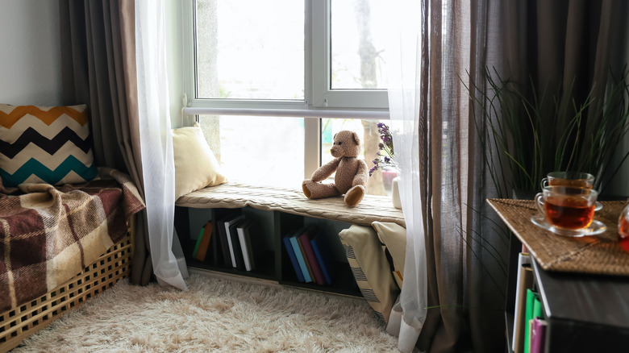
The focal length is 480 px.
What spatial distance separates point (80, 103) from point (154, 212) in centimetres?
71

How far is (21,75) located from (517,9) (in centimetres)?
216

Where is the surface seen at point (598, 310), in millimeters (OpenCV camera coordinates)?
(380, 179, 638)

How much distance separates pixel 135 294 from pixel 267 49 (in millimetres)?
1395

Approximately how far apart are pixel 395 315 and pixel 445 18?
109 centimetres

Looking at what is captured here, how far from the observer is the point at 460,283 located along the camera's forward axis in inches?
68.0

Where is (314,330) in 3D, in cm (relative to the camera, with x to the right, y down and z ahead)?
(0, 61, 189)

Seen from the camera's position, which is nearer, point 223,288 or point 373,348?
point 373,348

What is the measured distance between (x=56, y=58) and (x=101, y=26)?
1.08ft

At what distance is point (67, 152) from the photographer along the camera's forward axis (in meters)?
2.21

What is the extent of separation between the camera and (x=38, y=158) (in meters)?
2.12

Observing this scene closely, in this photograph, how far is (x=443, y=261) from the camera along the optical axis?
1.69 m

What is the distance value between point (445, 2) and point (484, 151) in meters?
0.52

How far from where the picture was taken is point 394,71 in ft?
5.60

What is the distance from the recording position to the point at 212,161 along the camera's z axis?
8.31 ft

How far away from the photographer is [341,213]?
6.63 ft

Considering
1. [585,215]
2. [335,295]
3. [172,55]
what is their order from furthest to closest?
[172,55] → [335,295] → [585,215]

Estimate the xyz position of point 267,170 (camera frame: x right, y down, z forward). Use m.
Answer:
(-0.27, -0.03, 2.68)

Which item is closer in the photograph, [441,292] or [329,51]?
[441,292]

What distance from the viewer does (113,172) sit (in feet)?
7.57

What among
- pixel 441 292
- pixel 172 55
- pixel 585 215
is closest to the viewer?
pixel 585 215

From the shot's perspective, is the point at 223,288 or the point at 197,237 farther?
the point at 197,237

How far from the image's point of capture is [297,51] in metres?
2.48
